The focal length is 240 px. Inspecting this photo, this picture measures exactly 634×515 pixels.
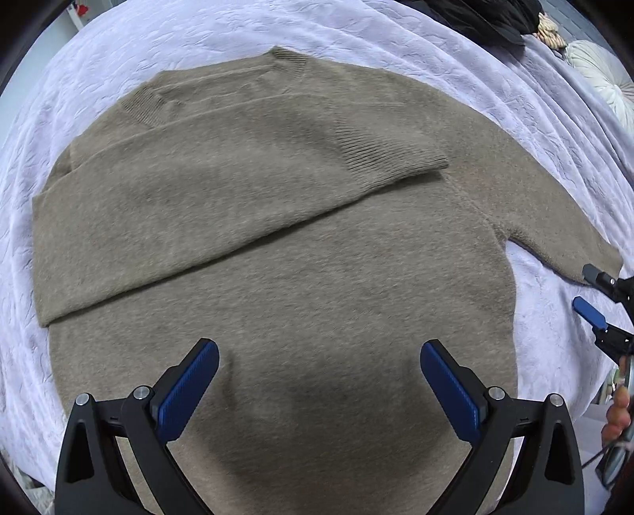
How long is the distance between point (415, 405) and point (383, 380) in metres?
0.030

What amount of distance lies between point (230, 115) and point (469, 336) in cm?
22.0

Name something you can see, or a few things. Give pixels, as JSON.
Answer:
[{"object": "lavender bedspread", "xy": [535, 99]}]

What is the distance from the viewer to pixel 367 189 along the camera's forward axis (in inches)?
5.60

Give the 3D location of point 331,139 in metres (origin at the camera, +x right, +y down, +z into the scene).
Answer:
(0.009, -0.087, 0.147)

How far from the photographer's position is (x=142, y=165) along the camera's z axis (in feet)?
0.427

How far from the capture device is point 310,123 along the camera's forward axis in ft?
0.482

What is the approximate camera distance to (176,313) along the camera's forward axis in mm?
121

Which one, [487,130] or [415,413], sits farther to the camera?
[487,130]

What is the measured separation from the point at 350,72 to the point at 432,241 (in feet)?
0.519

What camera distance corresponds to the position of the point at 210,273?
5.00 inches

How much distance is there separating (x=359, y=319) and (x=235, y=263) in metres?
0.074

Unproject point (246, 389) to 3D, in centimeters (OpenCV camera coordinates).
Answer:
(-3.9, 6.5, 11.9)

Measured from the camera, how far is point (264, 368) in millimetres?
120

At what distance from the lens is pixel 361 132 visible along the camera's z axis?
15.0cm

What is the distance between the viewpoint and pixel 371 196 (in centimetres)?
14.4

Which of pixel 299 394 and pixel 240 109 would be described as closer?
pixel 299 394
